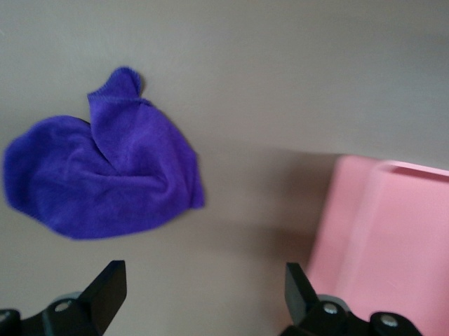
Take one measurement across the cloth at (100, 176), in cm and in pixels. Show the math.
Real size ≈ 16.6 cm
Opposite edges: (59, 115), (138, 232)
Size in pixels = √((138 - 59)² + (232 - 115)²) = 141 px
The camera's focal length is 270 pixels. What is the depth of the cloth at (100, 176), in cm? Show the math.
Depth = focal length · real size / size in pixels = 270 · 16.6 / 141 = 31.8 cm
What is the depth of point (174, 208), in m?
0.32
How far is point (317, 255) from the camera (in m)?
0.34
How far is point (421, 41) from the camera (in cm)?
29.6
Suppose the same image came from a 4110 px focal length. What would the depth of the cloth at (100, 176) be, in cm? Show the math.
Depth = focal length · real size / size in pixels = 4110 · 16.6 / 141 = 483.9 cm
